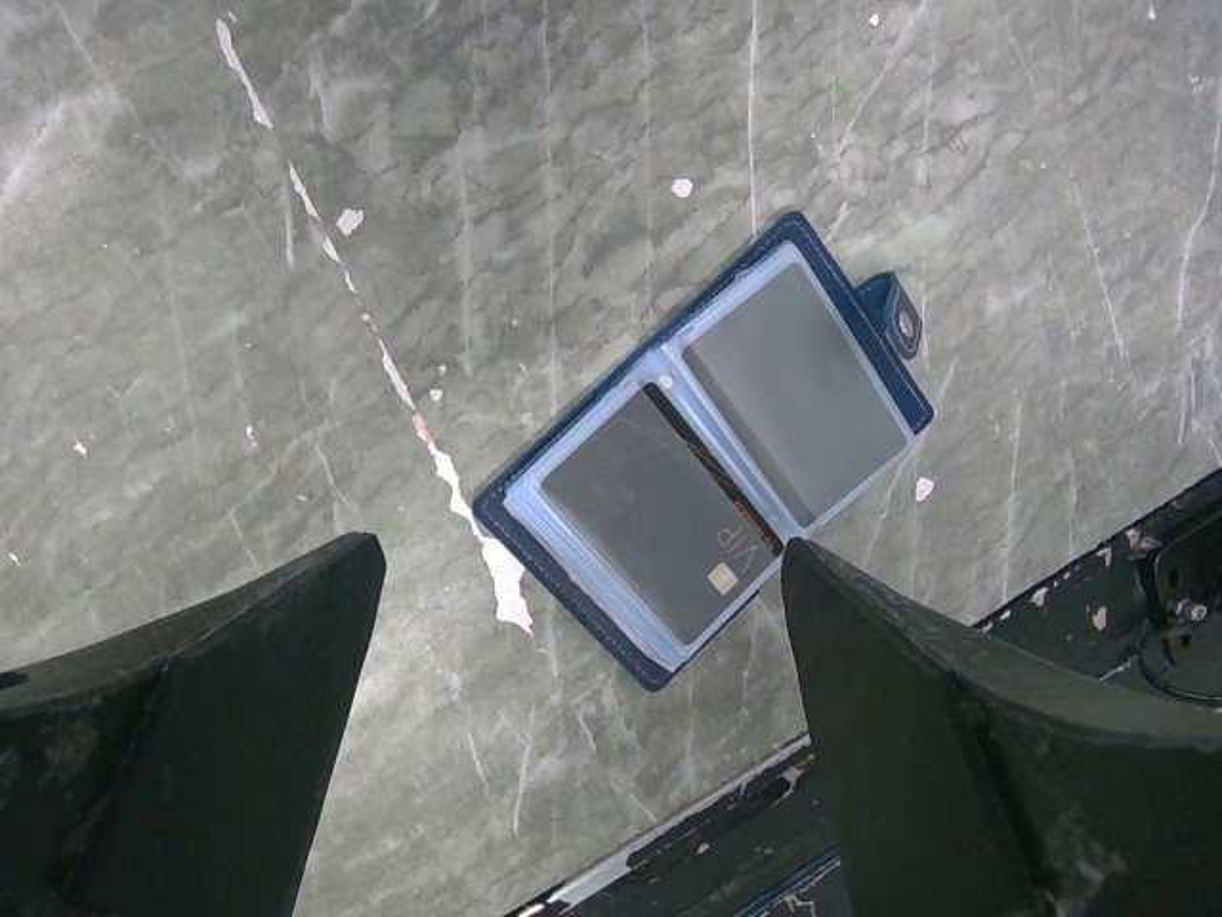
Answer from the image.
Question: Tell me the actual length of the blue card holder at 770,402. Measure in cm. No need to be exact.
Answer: ~17 cm.

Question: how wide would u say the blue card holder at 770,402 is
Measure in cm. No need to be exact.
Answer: ~10 cm.

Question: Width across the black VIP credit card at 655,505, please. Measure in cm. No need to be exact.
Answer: ~5 cm.

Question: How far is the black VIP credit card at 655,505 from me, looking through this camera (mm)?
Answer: ~267 mm.

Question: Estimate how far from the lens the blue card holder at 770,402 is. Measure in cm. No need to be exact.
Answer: ~27 cm.

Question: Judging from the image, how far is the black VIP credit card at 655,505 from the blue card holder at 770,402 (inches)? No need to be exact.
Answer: ~2 in.

